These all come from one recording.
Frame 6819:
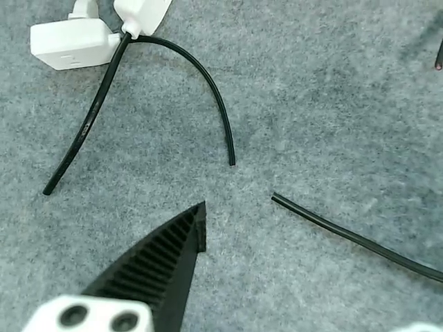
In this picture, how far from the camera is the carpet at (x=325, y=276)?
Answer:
approx. 0.183 m
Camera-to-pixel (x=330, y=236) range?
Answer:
approx. 0.184 m
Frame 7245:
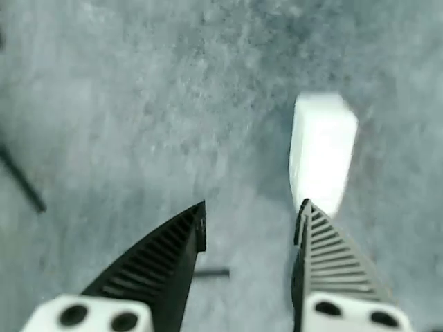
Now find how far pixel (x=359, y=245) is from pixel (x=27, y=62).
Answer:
approx. 0.200 m
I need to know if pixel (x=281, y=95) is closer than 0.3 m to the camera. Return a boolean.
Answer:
true
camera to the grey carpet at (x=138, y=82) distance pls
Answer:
approx. 0.153 m
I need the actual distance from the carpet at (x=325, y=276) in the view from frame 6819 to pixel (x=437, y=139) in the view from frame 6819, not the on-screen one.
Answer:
approx. 0.101 m
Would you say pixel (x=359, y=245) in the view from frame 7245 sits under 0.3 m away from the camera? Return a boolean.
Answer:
true
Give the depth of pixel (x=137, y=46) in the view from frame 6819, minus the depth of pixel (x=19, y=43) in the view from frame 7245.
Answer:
0.068 m
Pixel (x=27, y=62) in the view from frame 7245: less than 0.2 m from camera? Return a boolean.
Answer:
true
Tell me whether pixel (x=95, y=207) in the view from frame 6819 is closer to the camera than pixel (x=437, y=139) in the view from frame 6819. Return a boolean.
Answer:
false
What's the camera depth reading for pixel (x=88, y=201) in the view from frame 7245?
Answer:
approx. 0.179 m
